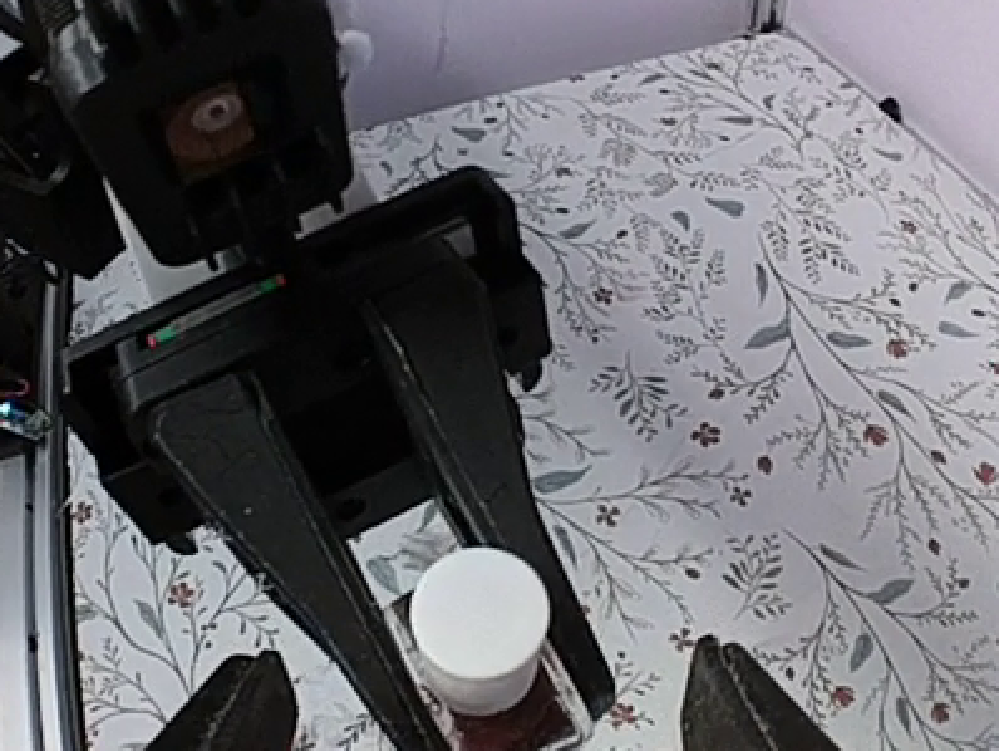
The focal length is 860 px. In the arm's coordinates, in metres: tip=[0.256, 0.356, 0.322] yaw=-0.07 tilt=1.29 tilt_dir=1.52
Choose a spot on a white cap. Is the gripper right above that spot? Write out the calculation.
White cap: pixel (480, 609)
Spot straight below the gripper: (480, 691)
Gap right in the picture ~ 0.001 m
Gap up in the picture ~ 0.006 m
Picture right, in the arm's axes = (cos(yaw), sin(yaw)) = (cos(-0.07), sin(-0.07)) = (0.998, -0.070)
Picture up, in the arm's axes = (-sin(yaw), cos(yaw)) = (0.070, 0.998)
Move = gap right * picture right + gap up * picture up = 0.001 * (0.998, -0.070) + 0.006 * (0.070, 0.998) = (0.001, 0.006) m
Goal = tip + move = (0.256, 0.356) + (0.001, 0.006) = (0.257, 0.362) m
Distance to move = sqrt(0.001**2 + 0.006**2) = 0.006 m
Lined up (within 0.02 m)? 0.006 < 0.02, so yes
